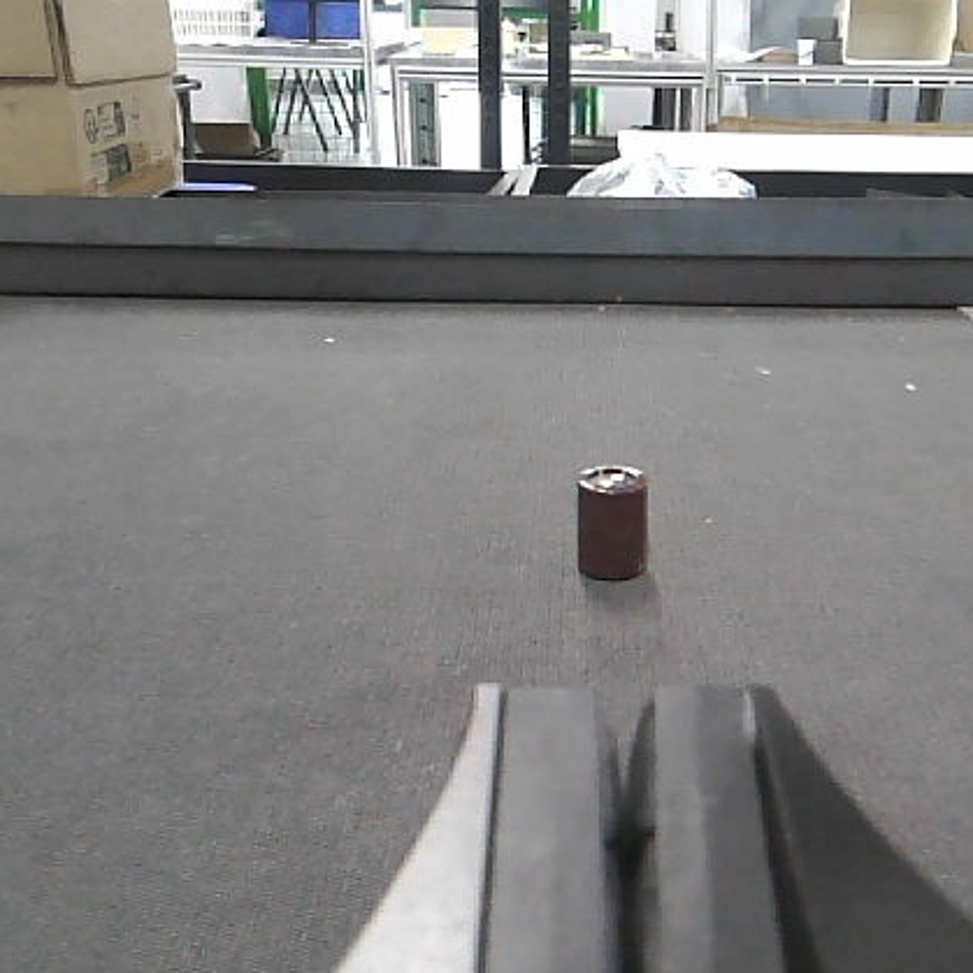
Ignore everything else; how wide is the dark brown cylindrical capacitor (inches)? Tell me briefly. Probably around 1.1 inches.
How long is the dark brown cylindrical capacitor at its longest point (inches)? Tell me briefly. Around 1.9 inches long.
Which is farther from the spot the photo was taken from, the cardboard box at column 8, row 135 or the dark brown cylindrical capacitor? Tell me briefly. the cardboard box
